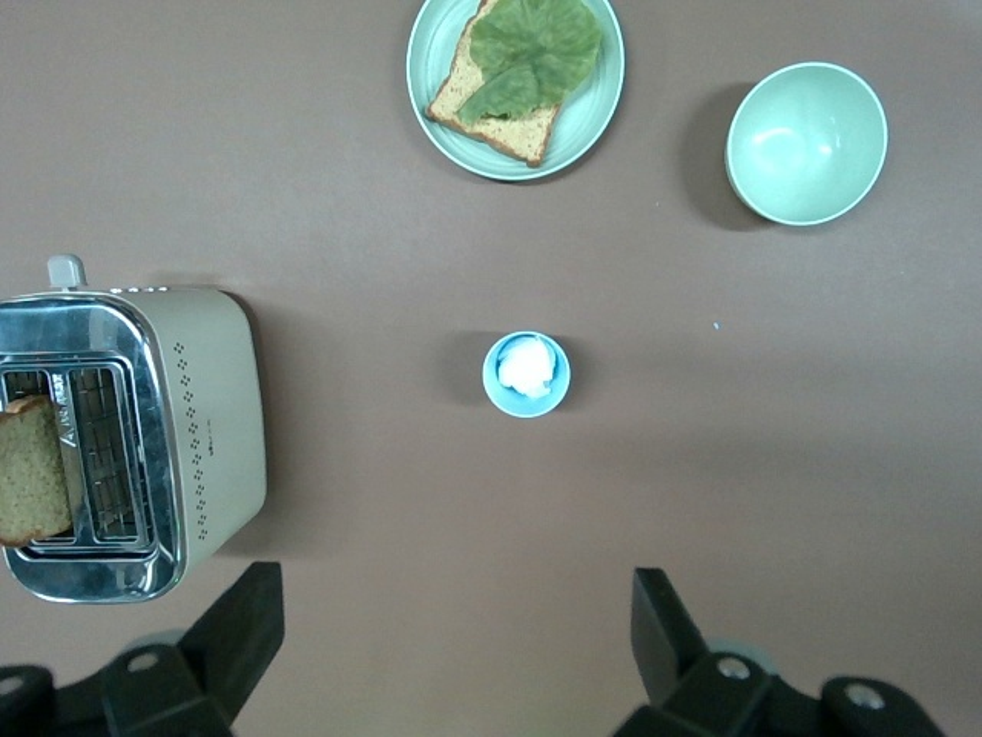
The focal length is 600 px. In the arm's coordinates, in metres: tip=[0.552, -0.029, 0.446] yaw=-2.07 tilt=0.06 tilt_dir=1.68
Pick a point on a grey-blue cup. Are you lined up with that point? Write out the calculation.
Grey-blue cup: pixel (527, 373)
Spot straight below the gripper: (508, 385)
Error right in the picture ≈ 0.019 m
Error up in the picture ≈ 0.011 m
Picture right, in the arm's axes = (cos(yaw), sin(yaw)) = (cos(-2.07), sin(-2.07)) = (-0.479, -0.878)
Picture up, in the arm's axes = (-sin(yaw), cos(yaw)) = (0.878, -0.479)
Move = error right × picture right + error up × picture up = 0.019 × (-0.479, -0.878) + 0.011 × (0.878, -0.479) = (0.001, -0.022) m
Target = tip + move = (0.552, -0.029) + (0.001, -0.022) = (0.553, -0.051) m
Distance to move = √(0.001² + (-0.022)²) = 0.022 m
Lined up (within 0.02 m)? 0.022 ≥ 0.02, so no
